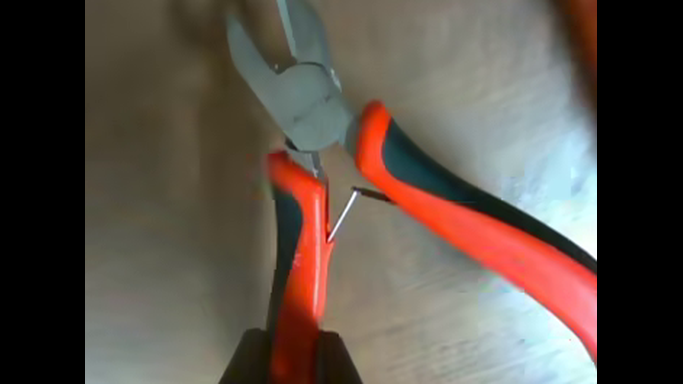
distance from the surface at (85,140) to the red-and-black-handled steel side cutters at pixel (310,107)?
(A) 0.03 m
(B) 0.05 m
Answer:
B
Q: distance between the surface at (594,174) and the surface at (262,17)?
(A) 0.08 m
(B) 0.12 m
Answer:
A
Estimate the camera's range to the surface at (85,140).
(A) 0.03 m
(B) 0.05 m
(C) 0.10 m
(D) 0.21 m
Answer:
C
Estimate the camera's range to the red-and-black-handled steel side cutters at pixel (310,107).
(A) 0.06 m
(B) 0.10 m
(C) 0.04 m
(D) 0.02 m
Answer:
B
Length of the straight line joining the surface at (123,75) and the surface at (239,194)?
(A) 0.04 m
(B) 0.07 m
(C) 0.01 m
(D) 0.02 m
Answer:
A
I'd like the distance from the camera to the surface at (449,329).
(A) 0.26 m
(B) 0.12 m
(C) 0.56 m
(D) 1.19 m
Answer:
B
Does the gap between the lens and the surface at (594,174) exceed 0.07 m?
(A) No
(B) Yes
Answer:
B
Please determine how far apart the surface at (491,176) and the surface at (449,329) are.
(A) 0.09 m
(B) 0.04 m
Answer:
B
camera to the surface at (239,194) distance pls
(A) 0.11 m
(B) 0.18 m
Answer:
A
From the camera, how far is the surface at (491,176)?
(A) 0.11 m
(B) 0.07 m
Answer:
A
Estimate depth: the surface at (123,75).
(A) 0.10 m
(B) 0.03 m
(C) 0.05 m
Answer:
A
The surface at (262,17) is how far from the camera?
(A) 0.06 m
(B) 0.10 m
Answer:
B
